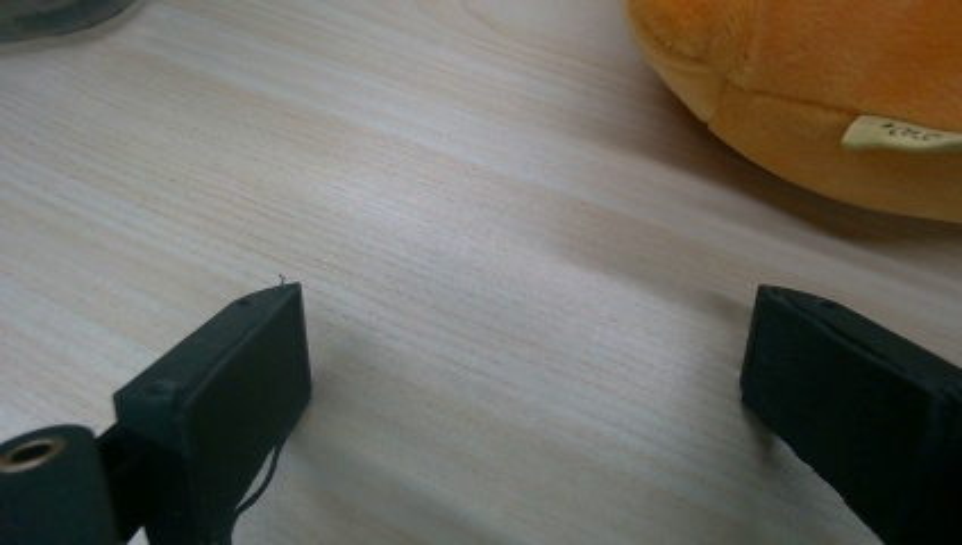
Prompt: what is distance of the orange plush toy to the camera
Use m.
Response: about 0.081 m

